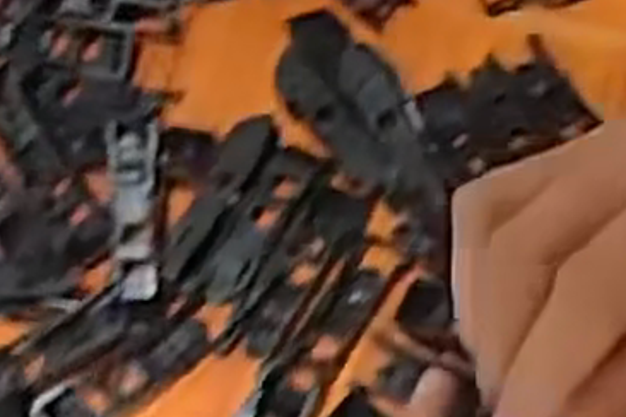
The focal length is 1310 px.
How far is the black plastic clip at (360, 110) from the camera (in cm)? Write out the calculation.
Edge pixels: (287, 31), (445, 196)
Actual span: about 7.6 cm
Span in pixels = sqrt((445 - 287)^2 + (196 - 31)^2) = 228 px
Distance from the camera = focal length * actual span / span in pixels = 1310 * 7.6 / 228 = 43.7 cm
